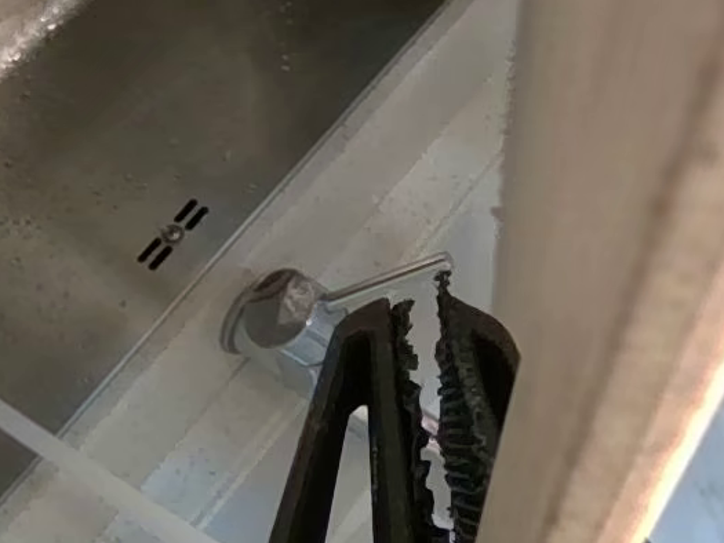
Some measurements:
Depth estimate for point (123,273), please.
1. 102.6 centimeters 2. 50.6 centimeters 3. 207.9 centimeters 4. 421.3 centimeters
2.

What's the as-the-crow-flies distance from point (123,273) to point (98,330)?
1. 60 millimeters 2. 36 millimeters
2.

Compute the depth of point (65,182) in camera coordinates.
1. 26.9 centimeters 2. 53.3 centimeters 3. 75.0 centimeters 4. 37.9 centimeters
2.

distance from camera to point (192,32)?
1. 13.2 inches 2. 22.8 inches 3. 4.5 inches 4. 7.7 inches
2.

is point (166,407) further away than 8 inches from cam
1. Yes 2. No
1.

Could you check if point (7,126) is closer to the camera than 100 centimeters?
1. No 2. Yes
2.

